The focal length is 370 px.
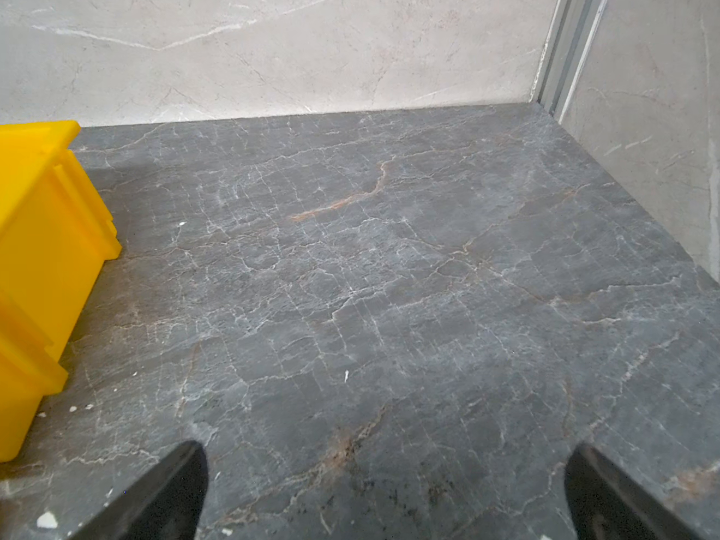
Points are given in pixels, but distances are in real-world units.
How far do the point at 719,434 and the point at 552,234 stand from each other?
5.67 inches

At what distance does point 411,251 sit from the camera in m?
0.26

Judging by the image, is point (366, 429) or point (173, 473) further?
point (366, 429)

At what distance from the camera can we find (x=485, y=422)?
18.6 cm

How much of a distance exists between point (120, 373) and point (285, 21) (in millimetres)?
338

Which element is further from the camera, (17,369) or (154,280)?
(154,280)

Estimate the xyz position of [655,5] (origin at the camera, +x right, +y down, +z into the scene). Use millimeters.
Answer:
(273, -229, 305)

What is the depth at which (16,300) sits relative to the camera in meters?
0.19

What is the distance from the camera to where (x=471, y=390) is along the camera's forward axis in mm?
197

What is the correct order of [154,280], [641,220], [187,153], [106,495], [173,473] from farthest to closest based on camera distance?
[187,153]
[641,220]
[154,280]
[106,495]
[173,473]

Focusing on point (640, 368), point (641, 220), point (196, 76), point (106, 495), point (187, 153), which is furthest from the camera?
point (196, 76)

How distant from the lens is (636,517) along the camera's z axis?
2.81 inches

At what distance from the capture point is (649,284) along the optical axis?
23.7 cm

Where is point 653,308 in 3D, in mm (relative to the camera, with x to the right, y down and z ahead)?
(191, 23, 224)

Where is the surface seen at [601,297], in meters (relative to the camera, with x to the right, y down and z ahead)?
(0.161, 0.017, 0.232)

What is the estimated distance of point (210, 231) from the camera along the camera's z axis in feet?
0.93

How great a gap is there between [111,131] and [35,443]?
30.0 cm

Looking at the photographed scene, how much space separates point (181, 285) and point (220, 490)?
12.5 centimetres

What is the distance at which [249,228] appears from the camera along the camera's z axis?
0.28 m

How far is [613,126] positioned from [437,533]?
0.41 metres

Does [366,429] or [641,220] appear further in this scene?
[641,220]

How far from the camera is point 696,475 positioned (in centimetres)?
16.5

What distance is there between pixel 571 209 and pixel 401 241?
14.8 cm
